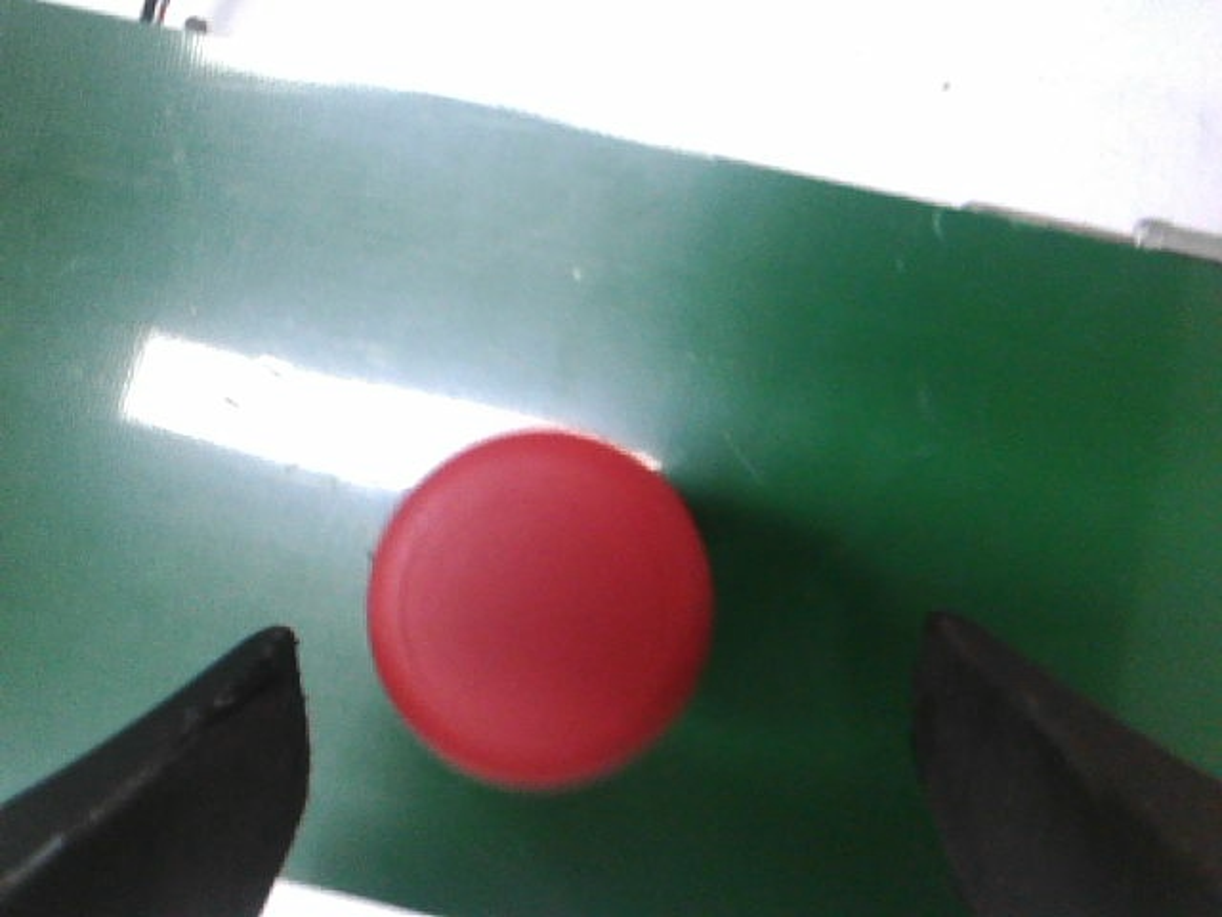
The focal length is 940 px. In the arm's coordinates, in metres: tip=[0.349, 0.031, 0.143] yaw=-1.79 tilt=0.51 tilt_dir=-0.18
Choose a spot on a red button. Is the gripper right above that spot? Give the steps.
Red button: at (541, 591)
Where the gripper would land: (628, 694)
Error right in the picture ~ -0.010 m
Error up in the picture ~ 0.013 m
Picture right, in the arm's axes = (cos(yaw), sin(yaw)) = (cos(-1.79), sin(-1.79)) = (-0.217, -0.976)
Picture up, in the arm's axes = (-sin(yaw), cos(yaw)) = (0.976, -0.217)
Move = error right * picture right + error up * picture up = -0.010 * (-0.217, -0.976) + 0.013 * (0.976, -0.217) = (0.015, 0.007) m
Target = tip + move = (0.349, 0.031) + (0.015, 0.007) = (0.364, 0.038) m
Distance to move = sqrt(0.015**2 + 0.007**2) = 0.017 m
Lined up (within 0.02 m)? 0.017 < 0.02, so yes
